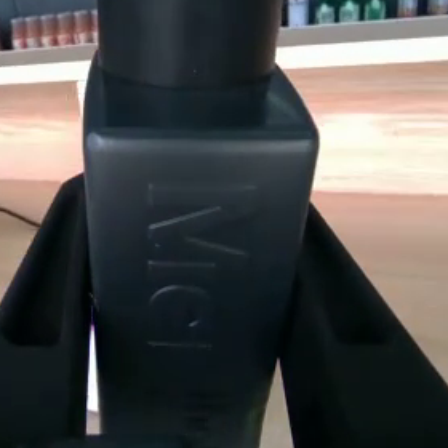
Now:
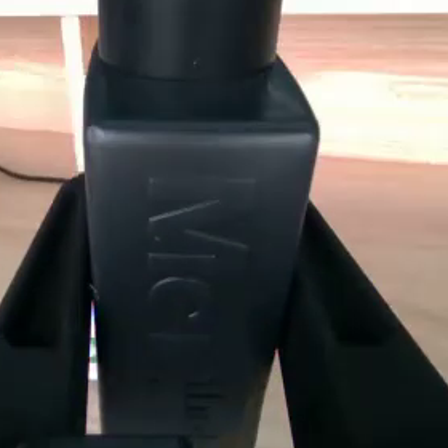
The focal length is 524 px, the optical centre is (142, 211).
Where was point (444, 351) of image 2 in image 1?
[446, 376]
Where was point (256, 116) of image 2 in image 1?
on the gripper
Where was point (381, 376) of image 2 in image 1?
on the gripper
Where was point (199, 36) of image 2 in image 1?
on the gripper
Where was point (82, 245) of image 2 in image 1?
on the gripper
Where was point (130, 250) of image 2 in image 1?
on the gripper
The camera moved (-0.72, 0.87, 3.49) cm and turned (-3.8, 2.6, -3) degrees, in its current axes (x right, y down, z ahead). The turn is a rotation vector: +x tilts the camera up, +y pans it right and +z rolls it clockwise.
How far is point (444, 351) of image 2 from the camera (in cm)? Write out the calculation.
Same point in image 1: (446, 376)
Lens distortion: small
Without the rotation = (446, 376) rotated by (3.8, -2.6, 3) degrees = (402, 349)
Disparity in x = 402 - 444 = -42 px
Pixels from centre = 402 - 142 = 260 px
Depth = (focal length * move right - pixels from centre * move ahead) / disparity = (524 * (-0.72) - 260 * 3.49) / (-42) = (-377.28 - 907.4) / (-42) = -1284.68 / (-42) = 30.6 cm
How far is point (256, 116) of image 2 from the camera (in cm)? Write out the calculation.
Same point in image 1: it moves with the camera, so can't triangulate
Depth by eye ≈ 7.6 cm
